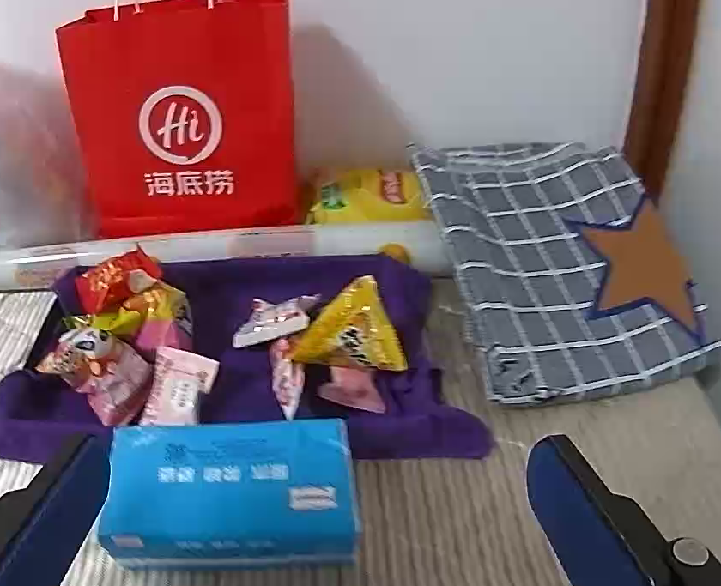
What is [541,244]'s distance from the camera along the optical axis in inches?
20.41

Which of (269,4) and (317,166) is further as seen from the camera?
(317,166)

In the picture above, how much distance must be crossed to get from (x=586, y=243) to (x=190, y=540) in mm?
464

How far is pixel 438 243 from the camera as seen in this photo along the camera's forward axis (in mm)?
528

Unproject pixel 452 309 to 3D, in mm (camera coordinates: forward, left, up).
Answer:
(518, -91, -16)

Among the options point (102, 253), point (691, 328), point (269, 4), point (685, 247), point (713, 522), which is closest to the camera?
point (713, 522)

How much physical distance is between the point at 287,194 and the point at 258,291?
0.349ft

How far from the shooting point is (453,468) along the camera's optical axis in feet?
1.220

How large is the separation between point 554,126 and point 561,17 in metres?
0.148

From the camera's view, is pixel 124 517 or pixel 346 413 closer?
pixel 124 517

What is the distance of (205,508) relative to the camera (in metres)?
0.276

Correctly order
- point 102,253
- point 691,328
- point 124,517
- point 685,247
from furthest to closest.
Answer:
point 685,247 > point 102,253 > point 691,328 > point 124,517

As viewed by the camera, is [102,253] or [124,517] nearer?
[124,517]

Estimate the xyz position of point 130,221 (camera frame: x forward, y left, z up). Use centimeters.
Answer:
(54.1, 25.3, 7.9)

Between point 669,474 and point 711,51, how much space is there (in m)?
0.487

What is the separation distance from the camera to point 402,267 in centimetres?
50.9

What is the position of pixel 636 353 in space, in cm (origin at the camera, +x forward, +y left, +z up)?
(43.8, -25.5, -5.6)

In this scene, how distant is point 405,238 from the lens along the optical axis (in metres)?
0.527

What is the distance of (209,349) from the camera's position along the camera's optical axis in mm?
452

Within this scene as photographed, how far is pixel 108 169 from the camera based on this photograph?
49.9 centimetres

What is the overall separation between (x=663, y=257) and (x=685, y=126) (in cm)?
22.4

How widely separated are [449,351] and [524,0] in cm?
42.2

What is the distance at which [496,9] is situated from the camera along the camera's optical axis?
545mm
